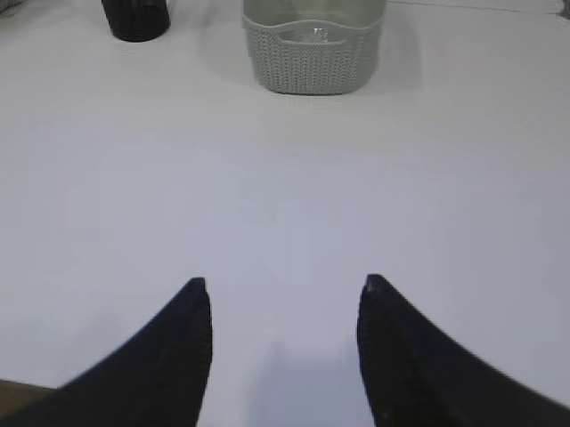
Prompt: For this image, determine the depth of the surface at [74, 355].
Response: 32.3 centimetres

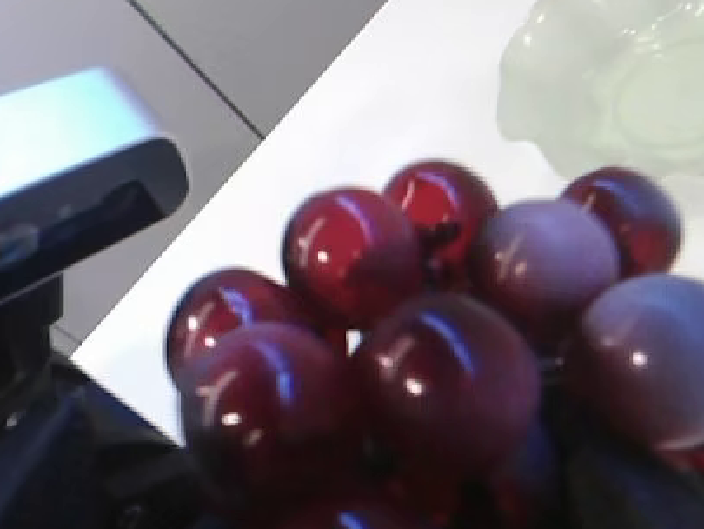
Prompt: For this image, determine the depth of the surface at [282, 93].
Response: 122.5 centimetres

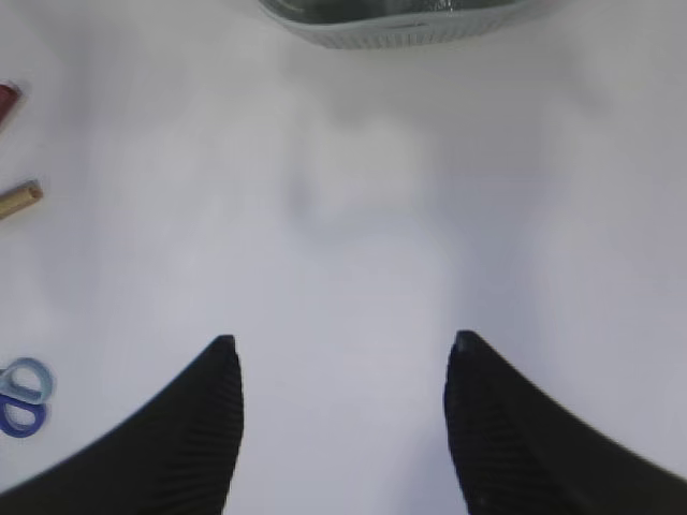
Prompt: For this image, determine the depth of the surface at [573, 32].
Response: 30.1 centimetres

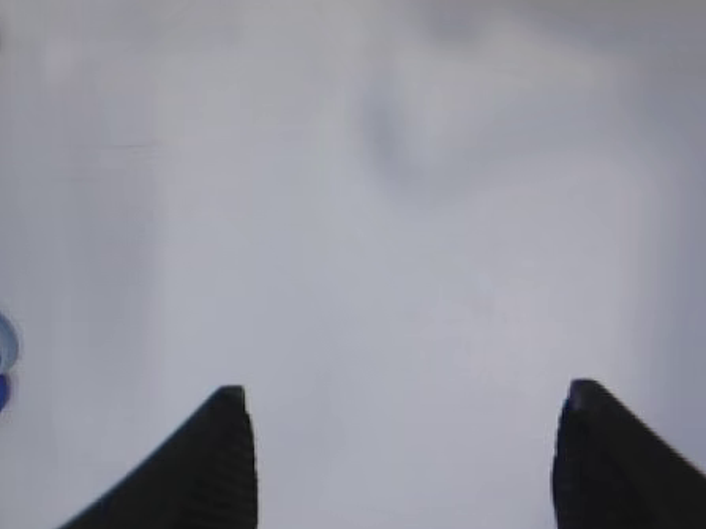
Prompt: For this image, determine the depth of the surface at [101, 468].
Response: 35.7 centimetres

